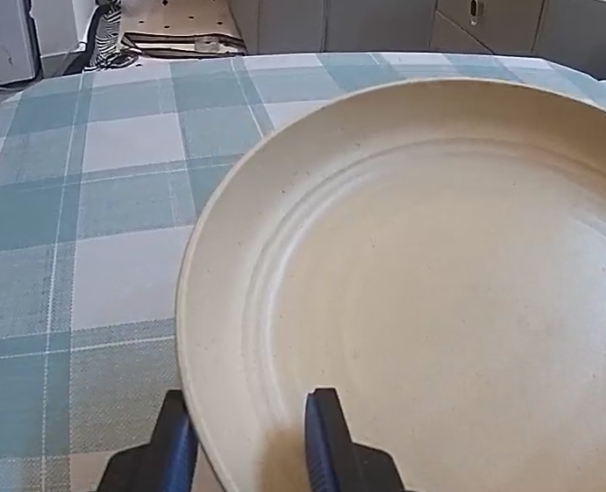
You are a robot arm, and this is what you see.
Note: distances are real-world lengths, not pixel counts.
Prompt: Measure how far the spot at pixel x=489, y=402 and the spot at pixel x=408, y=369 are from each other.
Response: 2.6 cm

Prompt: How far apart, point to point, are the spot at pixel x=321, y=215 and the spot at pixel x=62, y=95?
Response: 38.7 cm

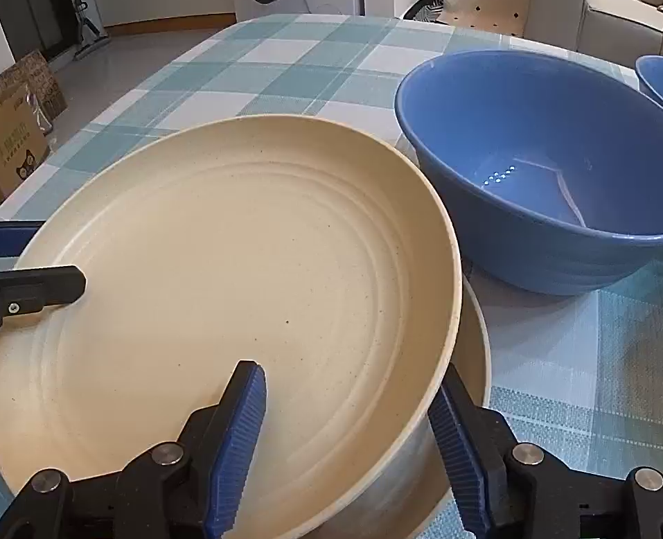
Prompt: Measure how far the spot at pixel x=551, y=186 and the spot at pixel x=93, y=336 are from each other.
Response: 26.4 cm

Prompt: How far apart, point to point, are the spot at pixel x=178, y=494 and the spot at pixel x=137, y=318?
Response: 10.9 cm

